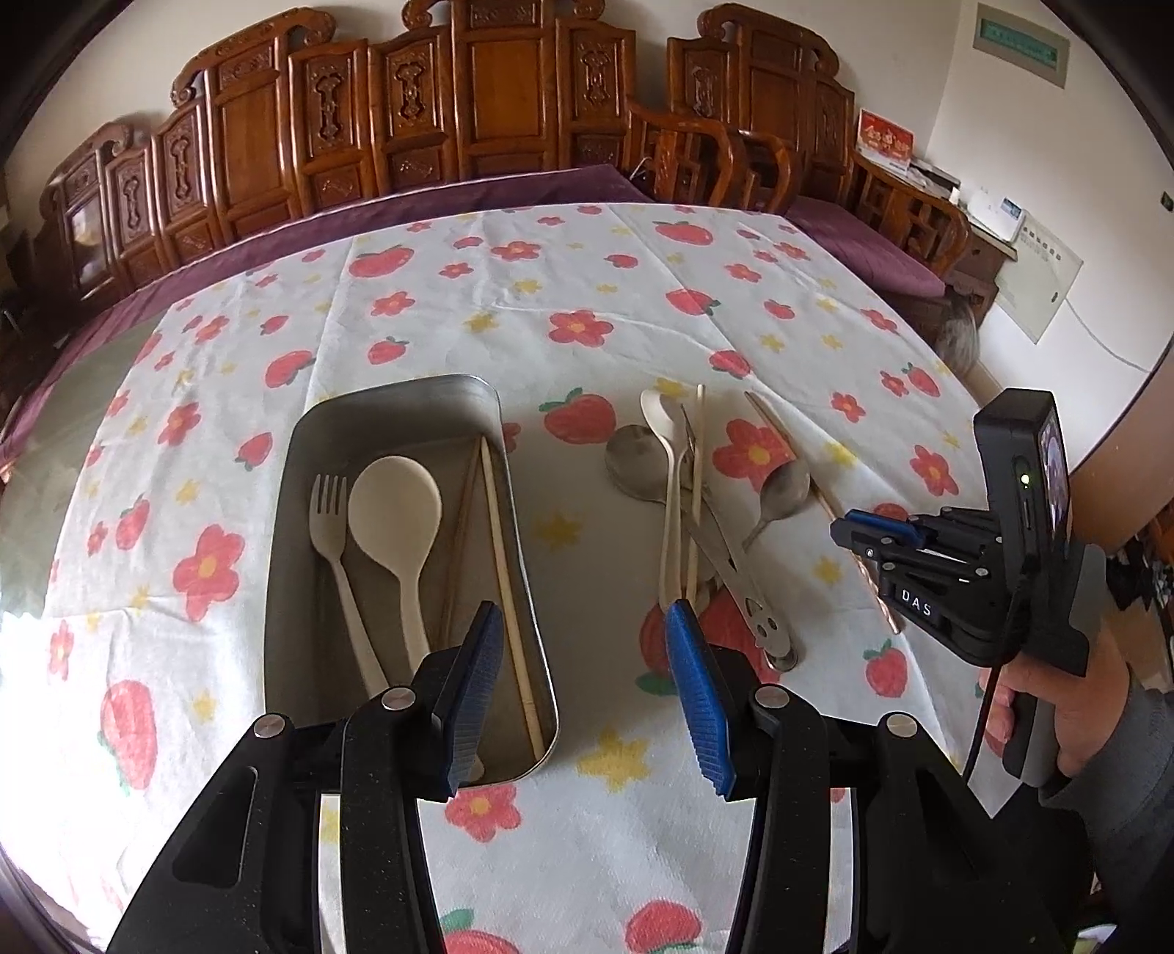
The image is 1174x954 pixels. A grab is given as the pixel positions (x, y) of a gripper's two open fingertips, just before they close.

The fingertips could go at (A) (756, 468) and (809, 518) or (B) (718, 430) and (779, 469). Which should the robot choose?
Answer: A

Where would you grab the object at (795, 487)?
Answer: [[754, 468], [813, 512]]

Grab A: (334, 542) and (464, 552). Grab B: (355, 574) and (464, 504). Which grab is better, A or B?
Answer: B

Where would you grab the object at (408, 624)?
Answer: [[346, 559], [466, 509]]

